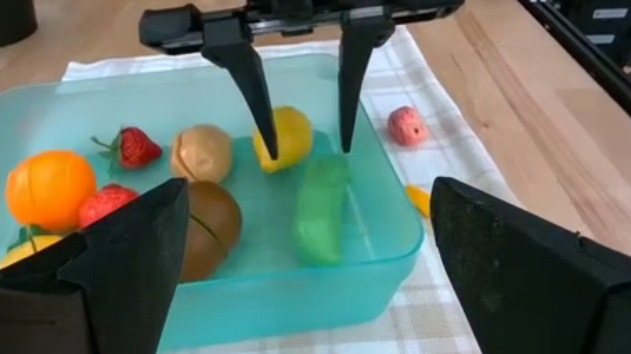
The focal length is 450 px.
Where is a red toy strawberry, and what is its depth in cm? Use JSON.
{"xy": [136, 148], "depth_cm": 33.4}
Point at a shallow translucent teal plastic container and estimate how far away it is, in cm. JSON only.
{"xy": [0, 140], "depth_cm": 31.0}
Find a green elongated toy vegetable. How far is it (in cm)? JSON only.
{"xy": [320, 206], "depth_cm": 28.0}
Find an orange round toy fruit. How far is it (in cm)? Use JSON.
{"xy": [49, 187], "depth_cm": 27.9}
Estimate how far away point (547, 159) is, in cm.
34.1
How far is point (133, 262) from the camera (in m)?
0.076
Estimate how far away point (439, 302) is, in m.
0.251
